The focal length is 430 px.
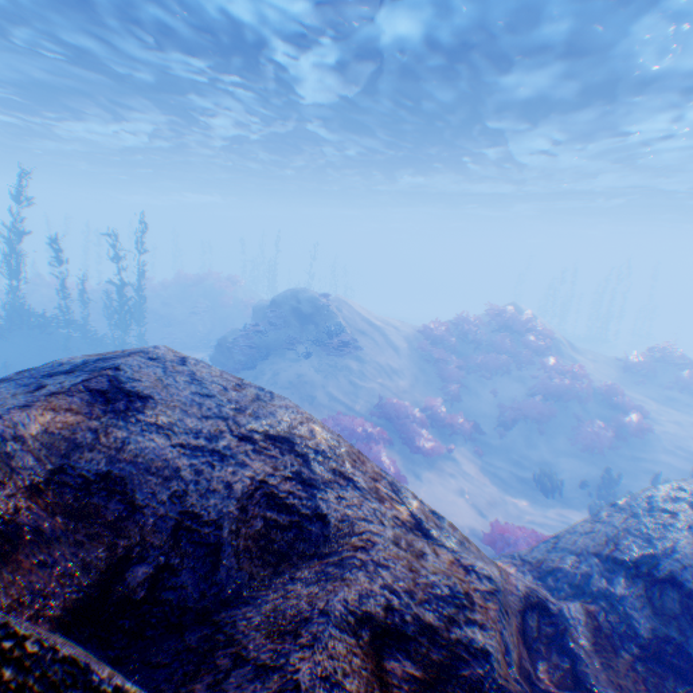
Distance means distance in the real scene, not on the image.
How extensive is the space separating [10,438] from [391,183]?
36.8 meters

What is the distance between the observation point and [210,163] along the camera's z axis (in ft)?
106

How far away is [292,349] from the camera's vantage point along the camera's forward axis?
57.6 ft

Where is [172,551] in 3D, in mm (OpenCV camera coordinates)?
(-908, 1064, 2190)

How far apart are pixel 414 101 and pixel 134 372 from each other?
18307mm

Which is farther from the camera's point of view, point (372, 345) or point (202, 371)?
point (372, 345)

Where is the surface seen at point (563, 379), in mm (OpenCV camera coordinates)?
(8844, 1352, 18254)

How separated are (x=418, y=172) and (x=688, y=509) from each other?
2912cm

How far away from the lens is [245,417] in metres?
2.99

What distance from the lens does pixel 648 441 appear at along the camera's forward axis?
54.3 feet

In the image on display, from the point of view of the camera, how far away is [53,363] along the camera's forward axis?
3273mm

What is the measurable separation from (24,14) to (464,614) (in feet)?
60.1

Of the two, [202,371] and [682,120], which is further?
[682,120]

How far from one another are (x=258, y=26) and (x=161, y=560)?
1474 cm

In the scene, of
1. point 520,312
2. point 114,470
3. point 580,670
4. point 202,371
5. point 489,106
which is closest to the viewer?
point 114,470

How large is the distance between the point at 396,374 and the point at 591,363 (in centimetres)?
1079

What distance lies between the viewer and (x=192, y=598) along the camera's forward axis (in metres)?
2.14

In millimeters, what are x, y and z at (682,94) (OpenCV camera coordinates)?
(11656, -8772, 15642)

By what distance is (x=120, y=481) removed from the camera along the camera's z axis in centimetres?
225

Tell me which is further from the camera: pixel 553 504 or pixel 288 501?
pixel 553 504

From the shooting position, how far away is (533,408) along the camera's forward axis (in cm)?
1740

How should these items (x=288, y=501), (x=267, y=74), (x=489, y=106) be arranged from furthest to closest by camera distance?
(x=489, y=106) > (x=267, y=74) > (x=288, y=501)

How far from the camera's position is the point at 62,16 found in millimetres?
12324
